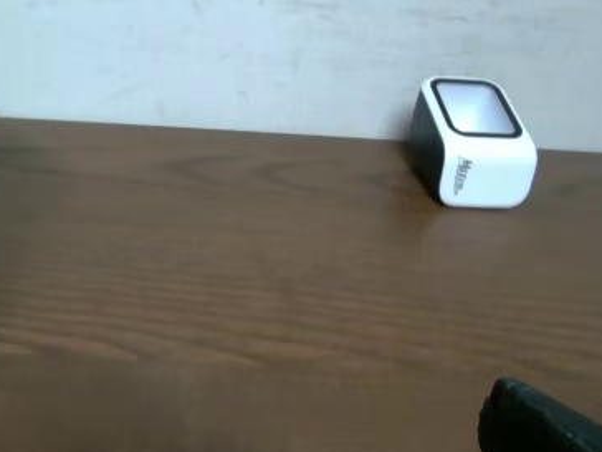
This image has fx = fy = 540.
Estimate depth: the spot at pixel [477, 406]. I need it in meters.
0.327 meters
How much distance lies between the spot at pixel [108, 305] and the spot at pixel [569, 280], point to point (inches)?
13.9 inches
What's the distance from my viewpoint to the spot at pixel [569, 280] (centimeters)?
45.5 centimeters
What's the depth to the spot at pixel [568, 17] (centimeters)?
60.7 centimeters
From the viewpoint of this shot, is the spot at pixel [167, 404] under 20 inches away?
yes
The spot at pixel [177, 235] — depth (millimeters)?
419 millimeters
